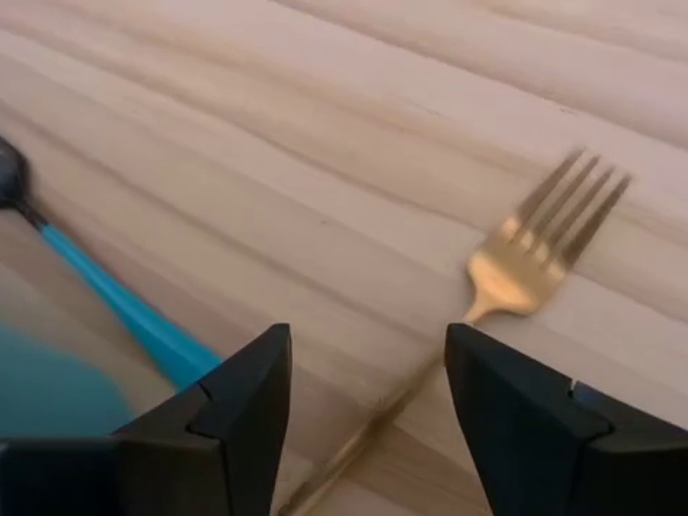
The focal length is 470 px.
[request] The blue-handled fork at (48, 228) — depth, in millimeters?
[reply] Approx. 172 millimeters.
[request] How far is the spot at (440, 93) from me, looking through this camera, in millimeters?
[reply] Approx. 166 millimeters.
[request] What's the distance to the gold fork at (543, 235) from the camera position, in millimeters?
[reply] Approx. 143 millimeters.
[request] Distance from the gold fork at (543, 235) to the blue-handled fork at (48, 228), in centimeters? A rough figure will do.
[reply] Approx. 18 centimeters.
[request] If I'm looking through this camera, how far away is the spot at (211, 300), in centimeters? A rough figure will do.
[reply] Approx. 16 centimeters.
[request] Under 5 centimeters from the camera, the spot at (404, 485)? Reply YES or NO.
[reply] NO.
